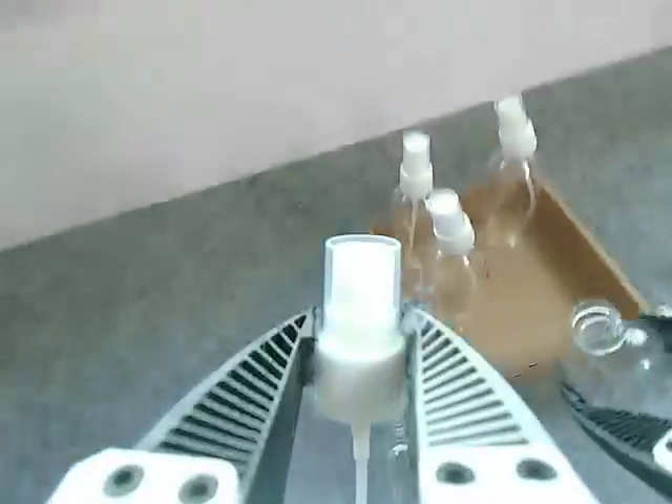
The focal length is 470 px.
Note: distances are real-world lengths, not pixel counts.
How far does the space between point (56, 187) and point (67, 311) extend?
4.87 inches

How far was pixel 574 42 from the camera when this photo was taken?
0.493 metres

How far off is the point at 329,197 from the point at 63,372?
28.6 centimetres

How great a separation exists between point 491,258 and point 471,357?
1.046ft

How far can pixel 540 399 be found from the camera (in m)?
0.338

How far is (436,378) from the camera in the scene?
0.099 meters

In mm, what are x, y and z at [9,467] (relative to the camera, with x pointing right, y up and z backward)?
(-258, -172, -373)

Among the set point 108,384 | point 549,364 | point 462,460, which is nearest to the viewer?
point 462,460

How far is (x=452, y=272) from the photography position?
40.4 centimetres

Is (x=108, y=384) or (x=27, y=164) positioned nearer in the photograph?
(x=108, y=384)

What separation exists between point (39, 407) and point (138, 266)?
14.6 centimetres

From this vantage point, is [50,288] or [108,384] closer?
[108,384]

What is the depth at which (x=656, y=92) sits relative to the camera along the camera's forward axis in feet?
1.584

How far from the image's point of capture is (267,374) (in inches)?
4.14

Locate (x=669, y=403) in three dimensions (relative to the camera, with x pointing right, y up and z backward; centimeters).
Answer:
(22.5, -10.3, -31.8)

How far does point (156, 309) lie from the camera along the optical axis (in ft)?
1.425

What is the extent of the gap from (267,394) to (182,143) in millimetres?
414

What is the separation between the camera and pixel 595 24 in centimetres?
48.4

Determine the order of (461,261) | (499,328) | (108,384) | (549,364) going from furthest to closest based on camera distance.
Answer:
1. (108,384)
2. (499,328)
3. (549,364)
4. (461,261)

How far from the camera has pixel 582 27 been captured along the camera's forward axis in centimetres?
48.3

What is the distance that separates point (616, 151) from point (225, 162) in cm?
38.3

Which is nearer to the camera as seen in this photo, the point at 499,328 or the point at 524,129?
the point at 524,129

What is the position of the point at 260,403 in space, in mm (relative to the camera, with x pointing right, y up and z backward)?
(-15, -31, -98)
